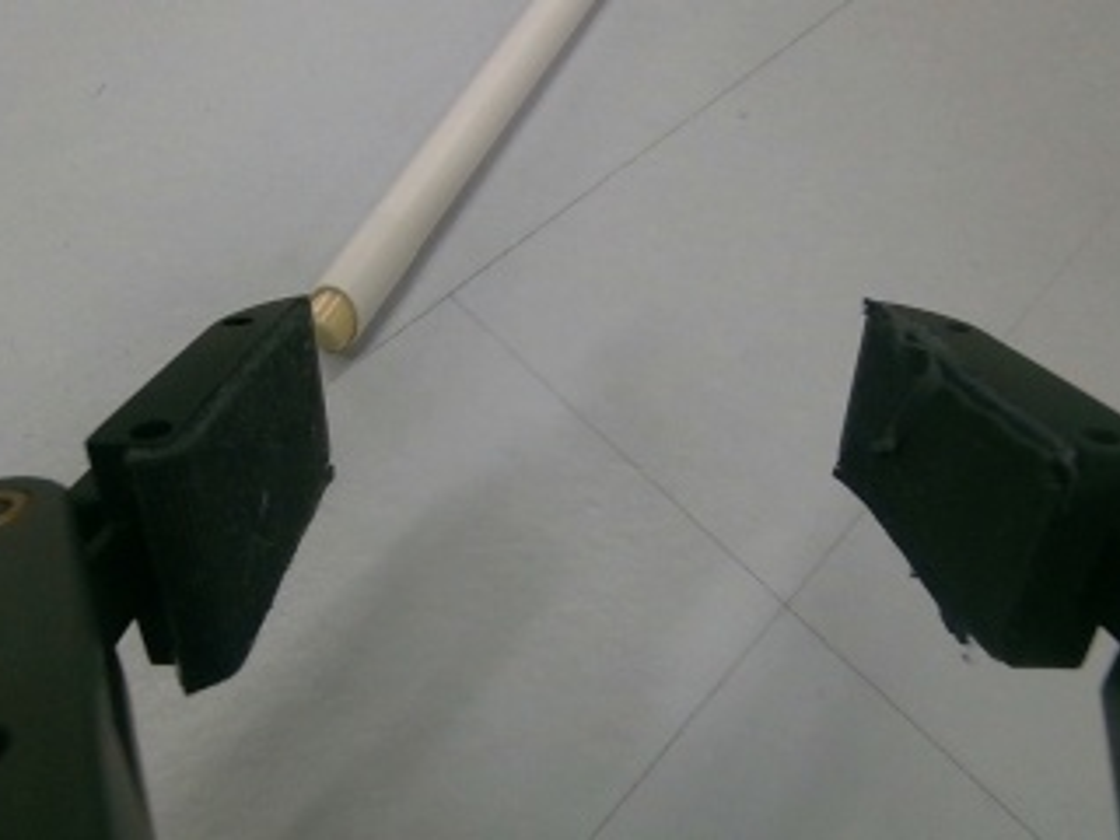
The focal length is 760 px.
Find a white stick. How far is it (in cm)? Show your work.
Location: (379, 253)
Endpoints: (421, 148), (467, 180)
Apparent size = √((467 − 421)² + (180 − 148)²) = 56 px
Physical size ≈ 1.2 cm
Depth = focal length × physical size / apparent size = 760 × 1.2 / 56 = 16.3 cm
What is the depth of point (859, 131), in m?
0.195
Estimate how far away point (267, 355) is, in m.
0.090
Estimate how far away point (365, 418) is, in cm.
14.9
